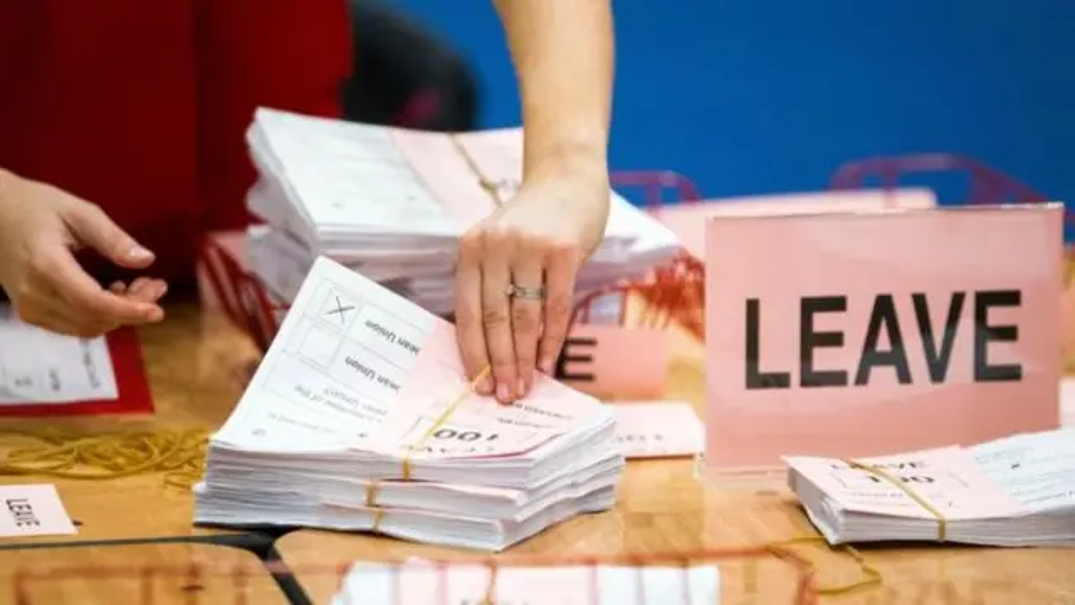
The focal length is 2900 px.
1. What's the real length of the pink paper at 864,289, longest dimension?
approximately 7.9 inches
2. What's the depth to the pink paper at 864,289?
approximately 63.9 inches
